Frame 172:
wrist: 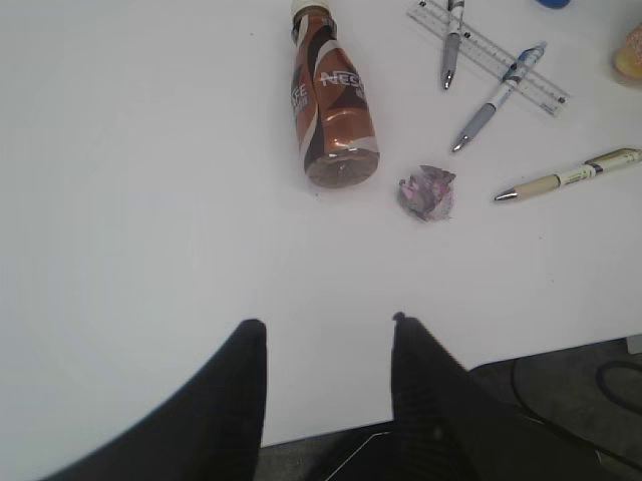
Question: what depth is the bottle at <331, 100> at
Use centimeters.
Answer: 35.2

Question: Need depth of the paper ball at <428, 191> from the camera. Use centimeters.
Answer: 37.5

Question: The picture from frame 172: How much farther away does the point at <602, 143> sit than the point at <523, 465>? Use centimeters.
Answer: 36.2

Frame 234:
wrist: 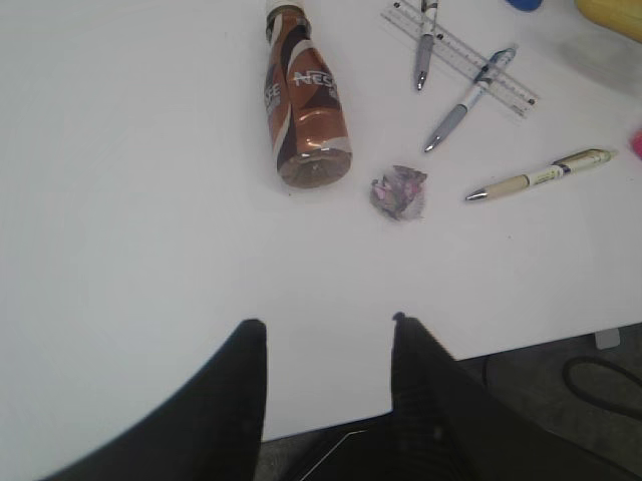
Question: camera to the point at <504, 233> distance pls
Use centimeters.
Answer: 39.8

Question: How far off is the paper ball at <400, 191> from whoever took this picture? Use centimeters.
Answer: 37.8

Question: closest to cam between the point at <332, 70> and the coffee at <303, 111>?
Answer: coffee at <303, 111>

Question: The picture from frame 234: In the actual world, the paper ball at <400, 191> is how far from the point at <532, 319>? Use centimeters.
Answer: 13.9

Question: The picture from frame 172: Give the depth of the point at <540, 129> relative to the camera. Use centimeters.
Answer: 42.6

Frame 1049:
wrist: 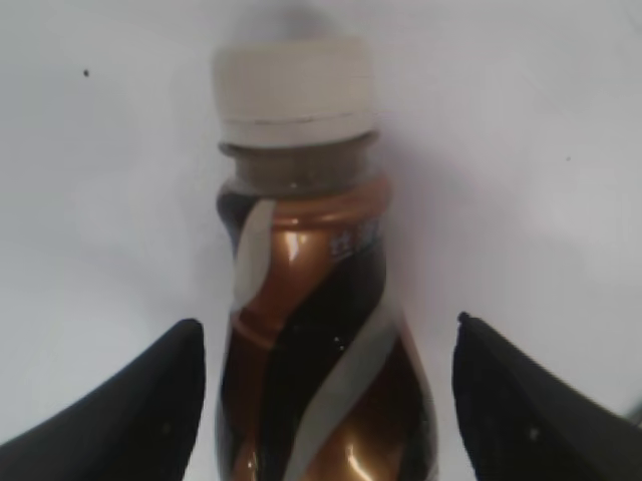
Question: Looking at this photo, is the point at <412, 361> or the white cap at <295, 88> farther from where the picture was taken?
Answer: point at <412, 361>

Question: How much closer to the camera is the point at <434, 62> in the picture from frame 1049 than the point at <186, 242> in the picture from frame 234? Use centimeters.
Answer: 24.6

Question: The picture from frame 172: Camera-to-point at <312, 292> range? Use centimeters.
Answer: 36.2

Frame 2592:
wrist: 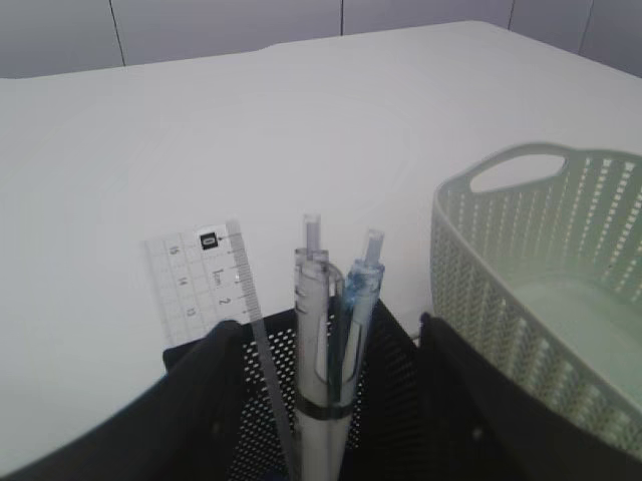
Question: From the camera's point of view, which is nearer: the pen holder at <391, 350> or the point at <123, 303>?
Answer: pen holder at <391, 350>

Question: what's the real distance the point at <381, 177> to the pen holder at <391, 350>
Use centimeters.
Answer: 29.5

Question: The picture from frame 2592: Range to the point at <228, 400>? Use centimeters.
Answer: 10.3

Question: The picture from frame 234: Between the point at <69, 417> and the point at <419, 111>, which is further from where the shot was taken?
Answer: point at <419, 111>

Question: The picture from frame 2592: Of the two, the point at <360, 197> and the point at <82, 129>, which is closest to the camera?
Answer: point at <360, 197>

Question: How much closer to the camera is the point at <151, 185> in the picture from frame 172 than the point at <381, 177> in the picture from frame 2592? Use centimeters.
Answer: 6.3

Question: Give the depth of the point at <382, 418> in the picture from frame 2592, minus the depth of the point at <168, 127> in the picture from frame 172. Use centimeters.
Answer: -22.0

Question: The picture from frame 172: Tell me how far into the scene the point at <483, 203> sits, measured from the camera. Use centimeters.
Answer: 39.7

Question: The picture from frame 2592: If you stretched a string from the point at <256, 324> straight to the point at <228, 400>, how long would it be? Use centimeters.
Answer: 5.5

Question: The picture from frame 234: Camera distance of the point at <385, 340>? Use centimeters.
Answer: 35.9

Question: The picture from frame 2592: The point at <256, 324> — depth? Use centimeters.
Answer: 15.7

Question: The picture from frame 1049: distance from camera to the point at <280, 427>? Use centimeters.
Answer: 10.0

